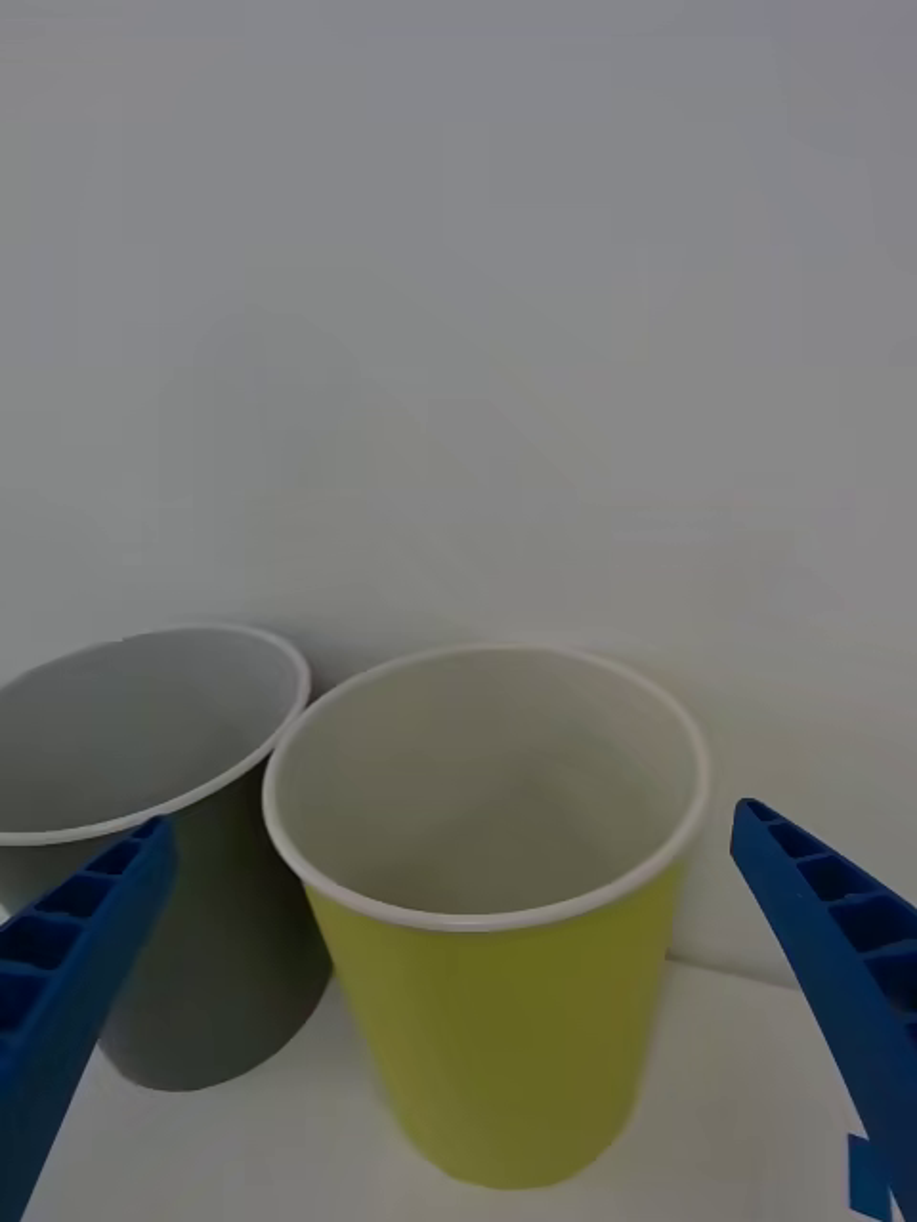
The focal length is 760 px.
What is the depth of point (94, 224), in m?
0.438
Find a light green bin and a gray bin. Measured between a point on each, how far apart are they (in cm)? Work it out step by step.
Light green bin: at (509, 1041), depth ≈ 31.4 cm
Gray bin: at (201, 963), depth ≈ 39.8 cm
Offset in the image plane ≈ 15.8 cm
Depth offset = 39.8 - 31.4 = 8.4 cm
Distance = sqrt(offset in the image plane^2 + depth offset^2) = sqrt(15.8^2 + 8.4^2) = 17.9 cm
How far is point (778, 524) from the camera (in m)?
0.362
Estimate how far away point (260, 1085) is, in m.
0.449
